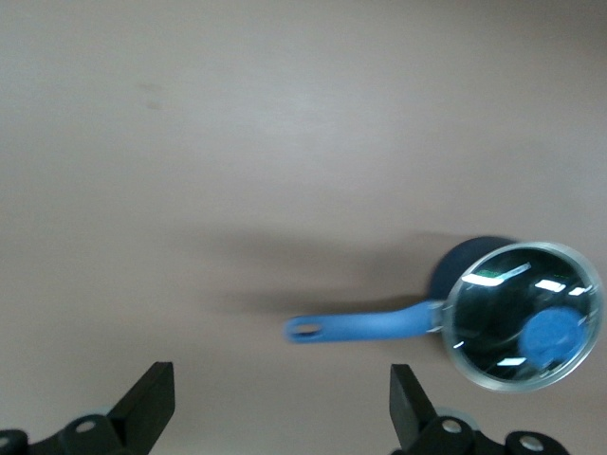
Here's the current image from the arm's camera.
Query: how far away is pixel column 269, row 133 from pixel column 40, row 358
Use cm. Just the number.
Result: 43.0
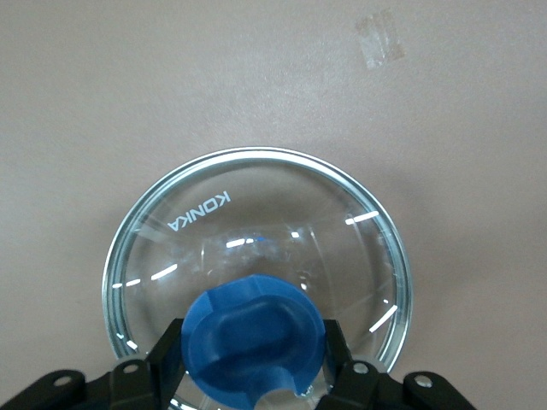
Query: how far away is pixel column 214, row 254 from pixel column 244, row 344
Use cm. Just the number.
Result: 7.9
